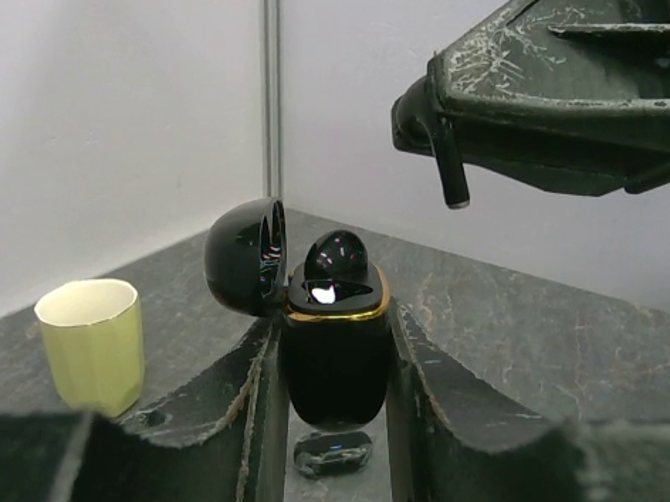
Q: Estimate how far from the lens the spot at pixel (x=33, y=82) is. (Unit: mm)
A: 663 millimetres
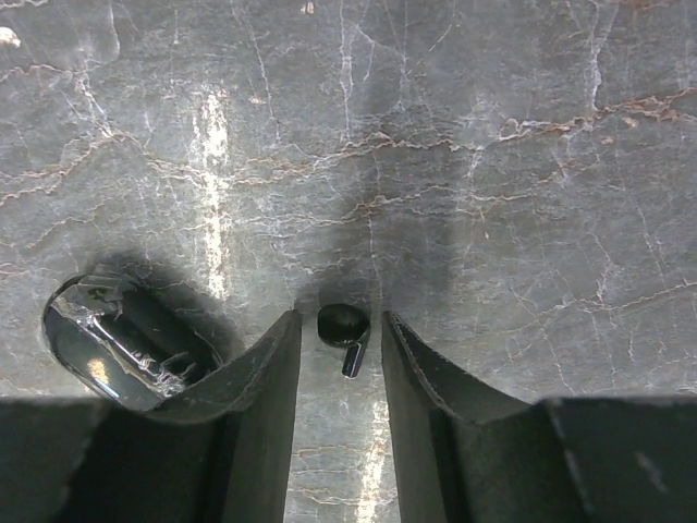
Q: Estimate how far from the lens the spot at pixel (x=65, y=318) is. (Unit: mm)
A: 131 millimetres
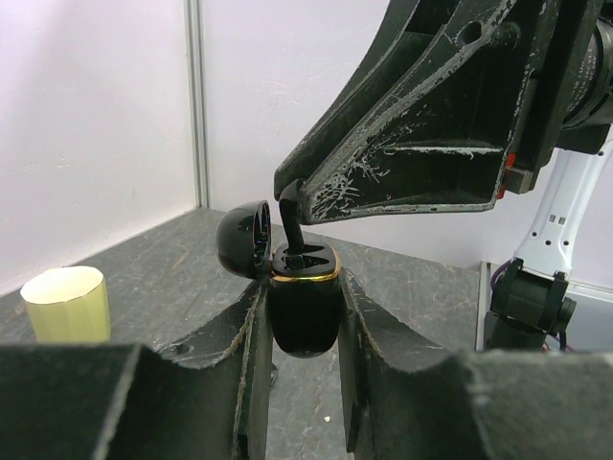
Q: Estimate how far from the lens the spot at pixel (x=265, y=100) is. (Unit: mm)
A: 873 millimetres
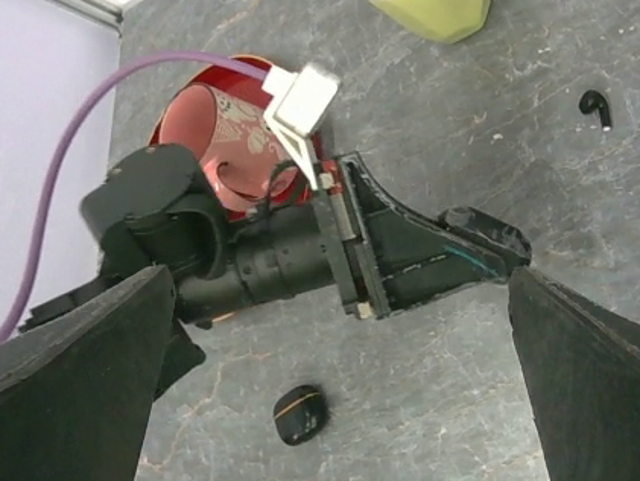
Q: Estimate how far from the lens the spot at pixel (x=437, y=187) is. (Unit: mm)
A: 498 millimetres
